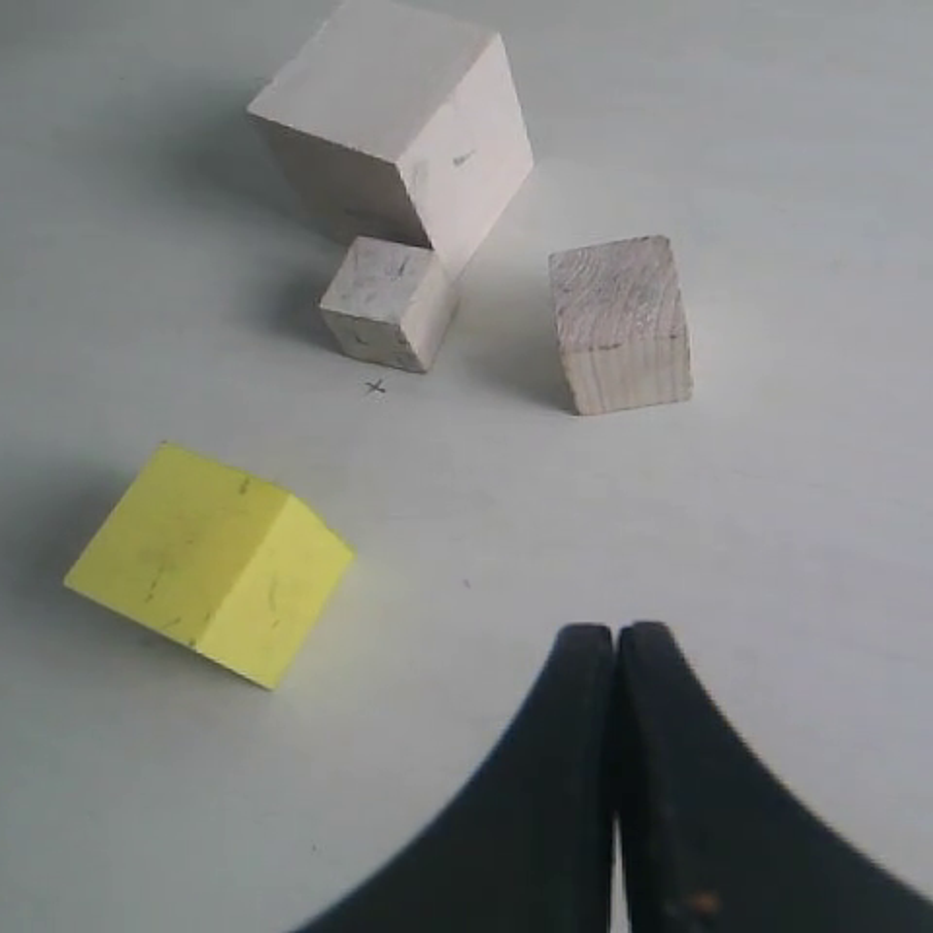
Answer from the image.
[request] After a horizontal flip of the picture, would the tiny wood cube at (387, 306) sit further to the right or left than the yellow cube at (207, 552)?
[reply] left
[request] If someone wants the gripper to touch the yellow cube at (207, 552), which way, left or right, should they move it in the camera's view?
[reply] left
